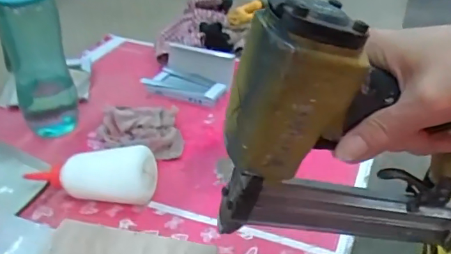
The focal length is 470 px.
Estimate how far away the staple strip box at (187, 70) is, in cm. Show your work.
Endpoints: (143, 77), (223, 94)
Physical size ≈ 13.4 cm
Size in the image = sqrt((223 - 143)^2 + (94 - 77)^2) = 82 px
Depth = focal length * physical size / size in the image = 470 * 13.4 / 82 = 76.8 cm
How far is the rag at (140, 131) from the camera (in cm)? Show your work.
Endpoints: (97, 133), (180, 133)
Physical size ≈ 11.5 cm
Size in the image = 180 - 97 = 83 px
Depth = focal length * physical size / size in the image = 470 * 11.5 / 83 = 65.1 cm
